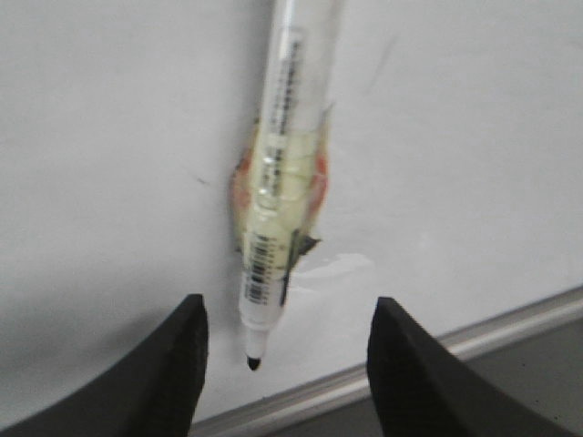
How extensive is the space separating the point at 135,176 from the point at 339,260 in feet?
0.281

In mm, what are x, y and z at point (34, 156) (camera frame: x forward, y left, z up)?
(131, 75, 13)

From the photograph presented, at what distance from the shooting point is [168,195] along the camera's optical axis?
14.8 cm

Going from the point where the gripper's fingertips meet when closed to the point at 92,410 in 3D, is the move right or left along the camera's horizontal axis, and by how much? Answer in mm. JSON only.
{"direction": "left", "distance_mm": 28}

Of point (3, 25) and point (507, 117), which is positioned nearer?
point (3, 25)

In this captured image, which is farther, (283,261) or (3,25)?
(283,261)

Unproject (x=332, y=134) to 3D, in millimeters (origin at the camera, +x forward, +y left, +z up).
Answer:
(156, -14, 23)

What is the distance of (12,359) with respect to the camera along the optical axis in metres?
0.158

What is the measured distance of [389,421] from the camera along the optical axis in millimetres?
99

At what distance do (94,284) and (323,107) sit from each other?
9.8 cm

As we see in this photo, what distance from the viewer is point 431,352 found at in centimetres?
8.8

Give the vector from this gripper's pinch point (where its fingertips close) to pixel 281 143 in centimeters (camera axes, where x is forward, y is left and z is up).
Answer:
(1.0, 0.2, 4.9)

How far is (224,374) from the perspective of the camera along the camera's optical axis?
0.192 m

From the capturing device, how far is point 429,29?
148 mm

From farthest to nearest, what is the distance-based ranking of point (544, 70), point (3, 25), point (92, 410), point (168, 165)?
point (544, 70) > point (168, 165) > point (3, 25) > point (92, 410)

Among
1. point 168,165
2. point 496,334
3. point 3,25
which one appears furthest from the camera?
point 496,334

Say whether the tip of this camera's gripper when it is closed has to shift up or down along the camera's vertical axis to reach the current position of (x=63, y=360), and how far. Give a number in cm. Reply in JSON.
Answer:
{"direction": "down", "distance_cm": 2.5}

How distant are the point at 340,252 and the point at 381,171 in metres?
0.037

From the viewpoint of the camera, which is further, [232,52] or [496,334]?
[496,334]

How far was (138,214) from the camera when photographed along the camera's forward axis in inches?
5.84

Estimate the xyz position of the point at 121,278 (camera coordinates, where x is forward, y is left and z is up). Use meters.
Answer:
(0.157, 0.059, -0.027)

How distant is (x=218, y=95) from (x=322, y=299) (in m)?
0.097

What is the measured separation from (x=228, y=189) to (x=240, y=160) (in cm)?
1.2

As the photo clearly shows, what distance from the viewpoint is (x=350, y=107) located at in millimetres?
153

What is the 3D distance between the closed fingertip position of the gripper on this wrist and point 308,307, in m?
0.074

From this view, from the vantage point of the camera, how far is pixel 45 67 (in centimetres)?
12.2

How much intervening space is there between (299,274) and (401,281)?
0.160 feet
